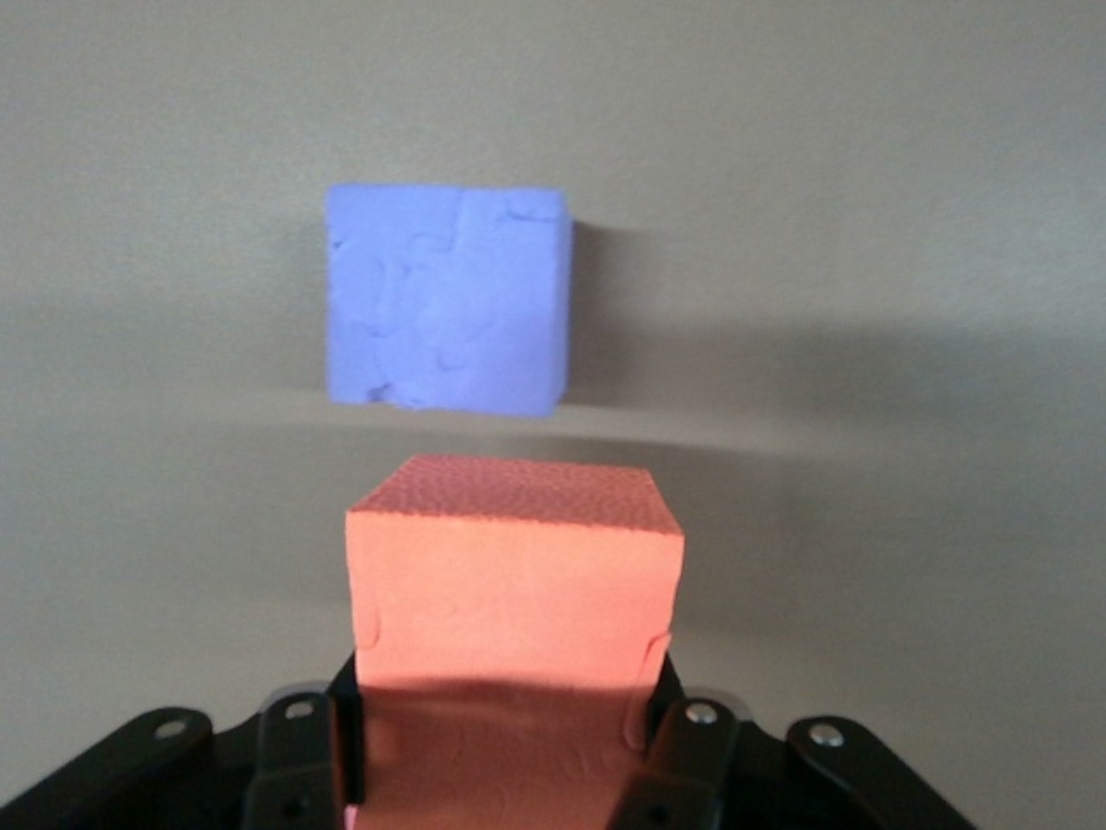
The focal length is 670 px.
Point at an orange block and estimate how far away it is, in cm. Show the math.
Pixel: (512, 583)
Endpoints: (356, 643), (667, 643)
Apparent size = 667 - 356 = 311 px
Real size ≈ 5.5 cm
Depth = focal length * real size / apparent size = 670 * 5.5 / 311 = 11.8 cm
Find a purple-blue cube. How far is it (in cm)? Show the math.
Pixel: (446, 275)
Endpoints: (443, 407), (450, 188)
Apparent size = sqrt((450 - 443)^2 + (407 - 188)^2) = 219 px
Real size ≈ 5.7 cm
Depth = focal length * real size / apparent size = 670 * 5.7 / 219 = 17.4 cm
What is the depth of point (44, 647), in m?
0.274
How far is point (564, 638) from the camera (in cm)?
11.8
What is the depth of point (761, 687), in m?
0.252
